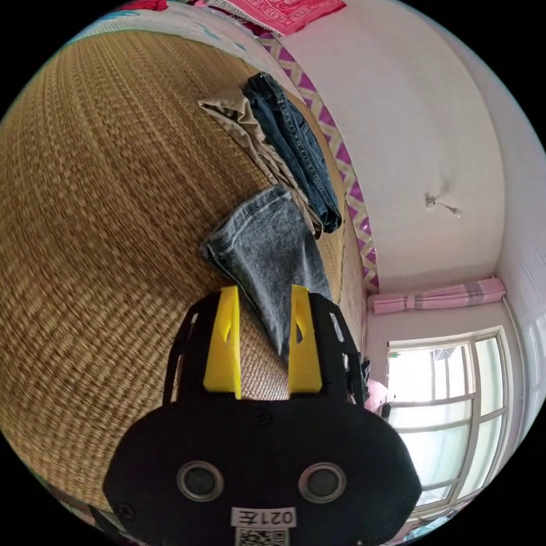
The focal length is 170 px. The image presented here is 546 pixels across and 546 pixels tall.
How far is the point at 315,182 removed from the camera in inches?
11.92

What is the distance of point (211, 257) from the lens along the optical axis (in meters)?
0.147

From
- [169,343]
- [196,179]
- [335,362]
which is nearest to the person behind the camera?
[335,362]

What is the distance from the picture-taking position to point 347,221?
121.1cm

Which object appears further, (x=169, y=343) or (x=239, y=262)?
(x=239, y=262)

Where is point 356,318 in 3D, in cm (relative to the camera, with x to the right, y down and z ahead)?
(53.2, 28.5, 100.6)

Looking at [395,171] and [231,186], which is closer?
[231,186]

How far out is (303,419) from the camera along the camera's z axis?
0.043 meters

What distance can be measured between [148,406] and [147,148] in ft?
0.696

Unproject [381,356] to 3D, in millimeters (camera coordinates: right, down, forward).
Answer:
(1164, 870, 1497)

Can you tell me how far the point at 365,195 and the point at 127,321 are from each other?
1877 millimetres

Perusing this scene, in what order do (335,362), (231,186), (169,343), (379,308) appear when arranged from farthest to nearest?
(379,308) > (231,186) > (169,343) > (335,362)

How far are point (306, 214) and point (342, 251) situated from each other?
1.636 feet

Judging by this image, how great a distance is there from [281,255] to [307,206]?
0.553ft

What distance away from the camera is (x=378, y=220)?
1563mm

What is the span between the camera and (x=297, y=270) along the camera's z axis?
0.251m

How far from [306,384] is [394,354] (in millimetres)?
2099

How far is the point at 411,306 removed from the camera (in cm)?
165.1

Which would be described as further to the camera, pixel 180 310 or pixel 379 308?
pixel 379 308

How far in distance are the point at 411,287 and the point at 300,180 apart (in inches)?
92.67

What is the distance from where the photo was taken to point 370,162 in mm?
1250

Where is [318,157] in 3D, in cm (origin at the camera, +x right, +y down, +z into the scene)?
(11.5, -29.2, 37.5)

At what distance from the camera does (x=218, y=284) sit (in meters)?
0.158
